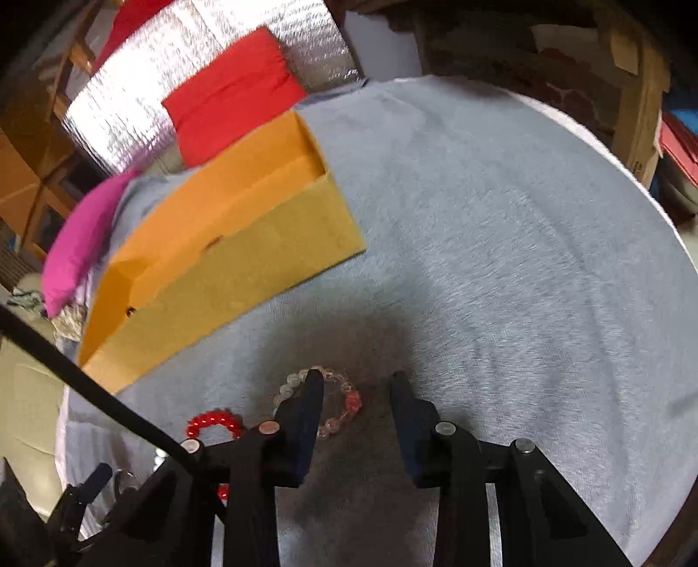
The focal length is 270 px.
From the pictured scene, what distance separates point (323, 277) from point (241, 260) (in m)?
0.056

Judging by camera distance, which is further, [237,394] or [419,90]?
[419,90]

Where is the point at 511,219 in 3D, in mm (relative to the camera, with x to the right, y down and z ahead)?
(103, -58, 147)

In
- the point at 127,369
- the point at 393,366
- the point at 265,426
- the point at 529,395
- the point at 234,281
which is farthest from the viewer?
the point at 127,369

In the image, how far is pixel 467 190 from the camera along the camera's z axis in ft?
0.561

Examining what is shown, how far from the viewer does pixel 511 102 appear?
22.3 centimetres

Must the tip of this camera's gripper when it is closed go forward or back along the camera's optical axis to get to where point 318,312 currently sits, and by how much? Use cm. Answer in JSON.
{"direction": "forward", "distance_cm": 3.7}

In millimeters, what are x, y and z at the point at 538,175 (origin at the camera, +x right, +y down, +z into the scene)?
(146, -105, 156)

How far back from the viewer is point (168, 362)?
0.201 m

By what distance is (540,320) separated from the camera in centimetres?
11.5

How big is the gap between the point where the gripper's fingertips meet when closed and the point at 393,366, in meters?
0.021

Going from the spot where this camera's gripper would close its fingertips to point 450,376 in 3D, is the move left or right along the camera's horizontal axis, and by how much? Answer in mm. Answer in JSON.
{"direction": "right", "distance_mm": 46}

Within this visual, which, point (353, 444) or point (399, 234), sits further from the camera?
point (399, 234)

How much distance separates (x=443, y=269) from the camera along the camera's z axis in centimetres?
15.0

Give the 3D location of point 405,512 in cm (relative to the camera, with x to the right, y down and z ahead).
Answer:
(2.4, 9.6, 9.6)

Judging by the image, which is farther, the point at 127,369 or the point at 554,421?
the point at 127,369

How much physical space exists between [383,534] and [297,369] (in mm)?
104

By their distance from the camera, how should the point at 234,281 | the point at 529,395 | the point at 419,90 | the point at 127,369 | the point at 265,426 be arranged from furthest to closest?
the point at 419,90 > the point at 127,369 > the point at 234,281 > the point at 529,395 > the point at 265,426

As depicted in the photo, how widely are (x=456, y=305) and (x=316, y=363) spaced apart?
84 mm

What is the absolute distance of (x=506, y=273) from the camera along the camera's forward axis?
134mm

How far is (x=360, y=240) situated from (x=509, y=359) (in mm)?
110

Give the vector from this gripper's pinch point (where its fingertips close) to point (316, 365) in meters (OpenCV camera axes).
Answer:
(-0.022, -0.004, 0.018)

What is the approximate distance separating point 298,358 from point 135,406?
0.704 feet

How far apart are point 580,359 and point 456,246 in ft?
0.326

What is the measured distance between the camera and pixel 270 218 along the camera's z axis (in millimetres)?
131

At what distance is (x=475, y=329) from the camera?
0.418 feet

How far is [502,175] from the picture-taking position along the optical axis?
0.166 m
